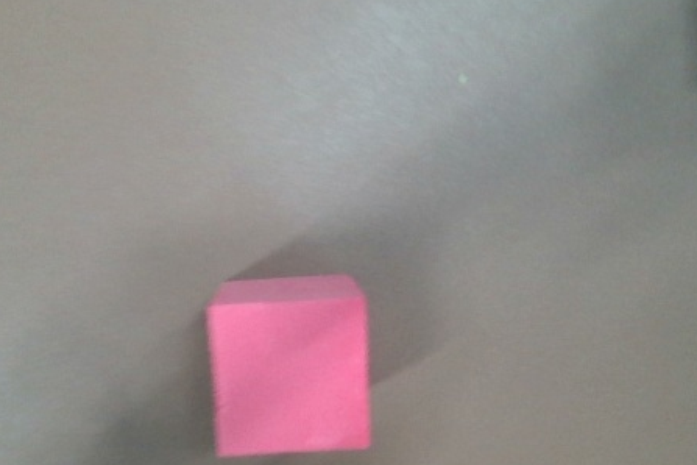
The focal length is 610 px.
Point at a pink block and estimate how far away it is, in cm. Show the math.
Location: (286, 336)
Opposite edges: (213, 369), (367, 361)
Span in pixels = sqrt((367 - 213)^2 + (369 - 361)^2) = 154 px
Actual span ≈ 5.8 cm
Distance from the camera = focal length * actual span / span in pixels = 610 * 5.8 / 154 = 23.0 cm
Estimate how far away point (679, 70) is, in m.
0.27
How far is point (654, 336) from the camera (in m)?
0.28
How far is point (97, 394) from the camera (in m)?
0.29
